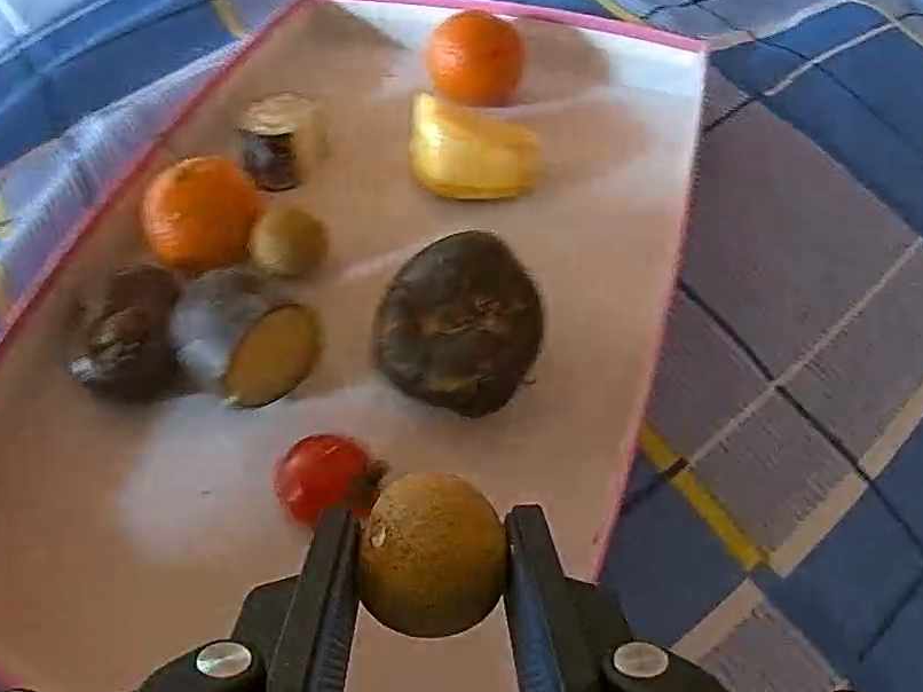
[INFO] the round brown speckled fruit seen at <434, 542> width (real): 2.4 cm
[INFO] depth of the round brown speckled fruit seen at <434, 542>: 10.6 cm
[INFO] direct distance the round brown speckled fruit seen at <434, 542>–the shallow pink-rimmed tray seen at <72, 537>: 13.6 cm
